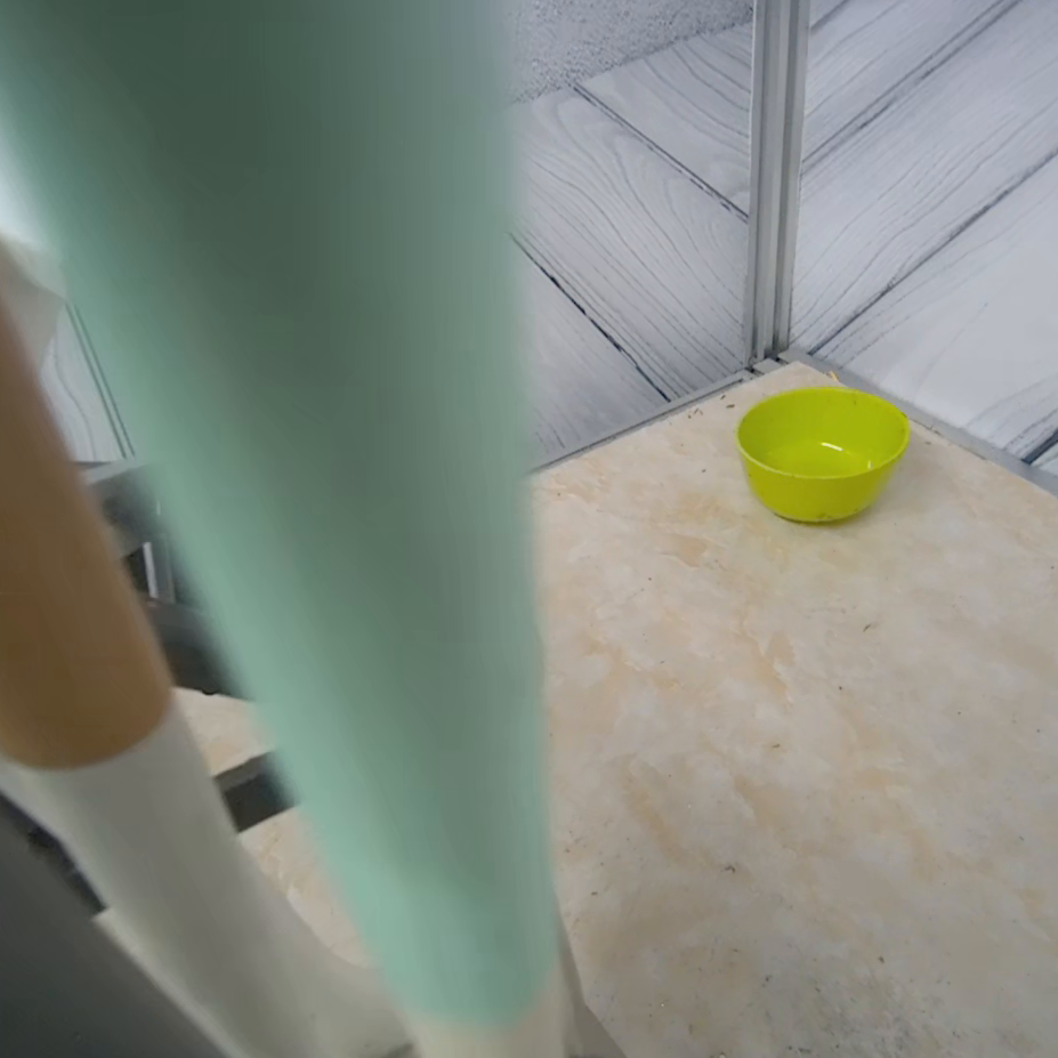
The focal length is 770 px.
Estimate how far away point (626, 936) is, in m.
0.36
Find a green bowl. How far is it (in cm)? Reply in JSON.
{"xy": [818, 437], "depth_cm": 56.4}
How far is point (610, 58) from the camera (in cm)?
56.5
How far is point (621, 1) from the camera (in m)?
0.55
